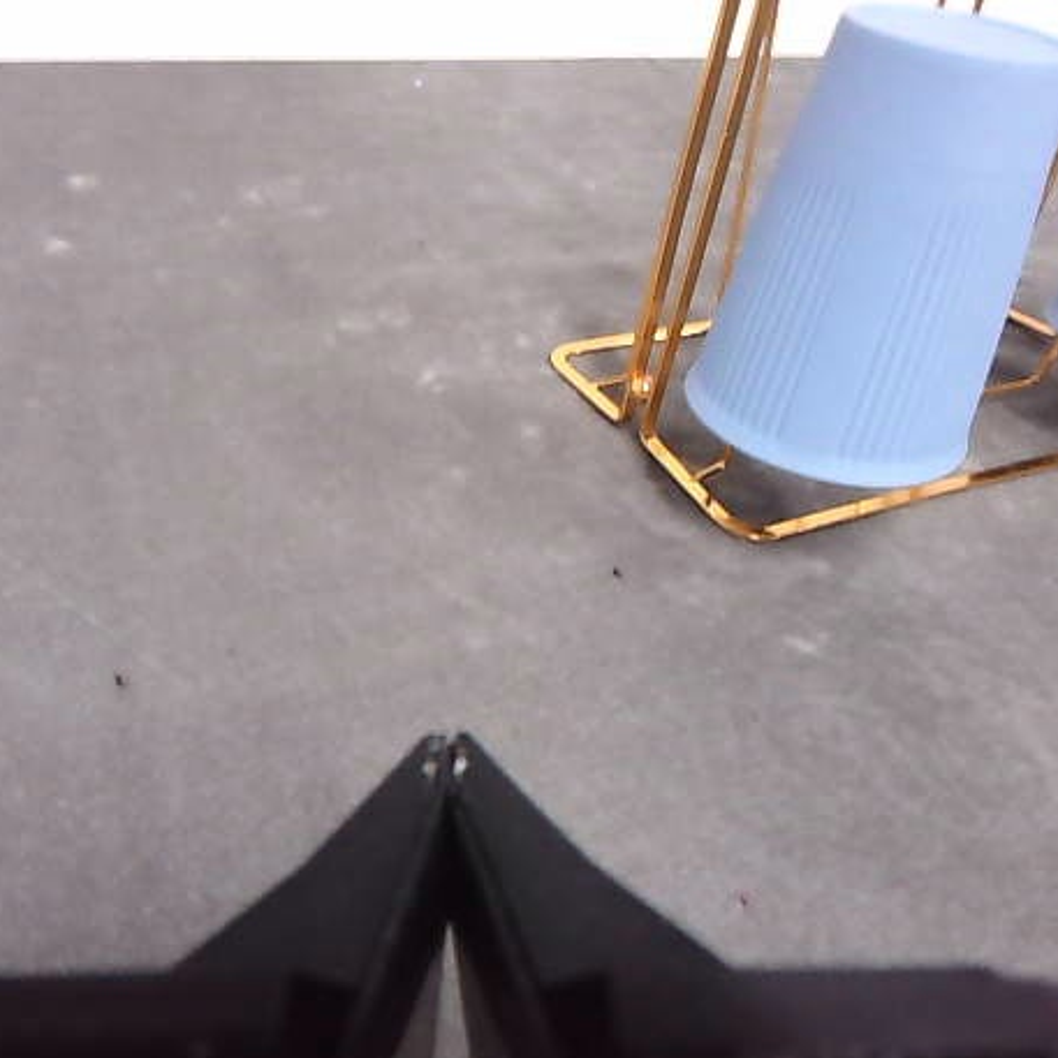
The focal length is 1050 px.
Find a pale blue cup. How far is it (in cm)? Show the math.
Location: (841, 369)
Opposite edges: (763, 206), (1015, 281)
Apparent size = √((1015 - 763)² + (281 - 206)²) = 263 px
True size ≈ 6.5 cm
Distance = focal length × true size / apparent size = 1050 × 6.5 / 263 = 26.0 cm
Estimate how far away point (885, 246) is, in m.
0.26
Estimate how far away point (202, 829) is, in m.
0.23
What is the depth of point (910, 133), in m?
0.24
